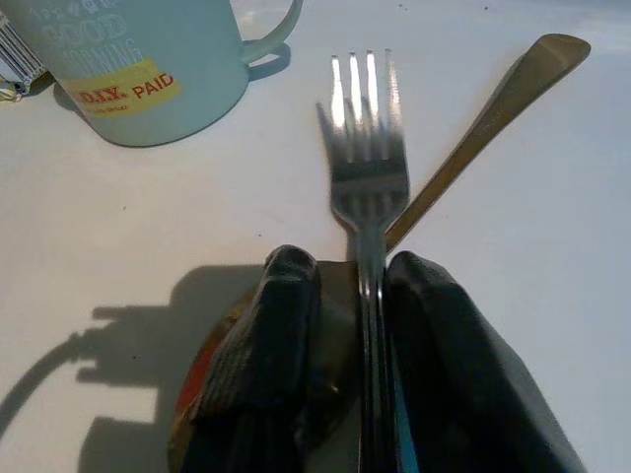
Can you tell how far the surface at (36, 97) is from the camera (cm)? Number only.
21.3
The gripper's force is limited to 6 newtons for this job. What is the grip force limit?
The grip force limit is 6 newtons.
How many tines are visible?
There are four tines visible.
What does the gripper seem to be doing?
The gripper seems to be picking up or placing a silver fork.
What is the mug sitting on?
The mug is sitting on a white surface.
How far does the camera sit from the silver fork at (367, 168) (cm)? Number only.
14.3
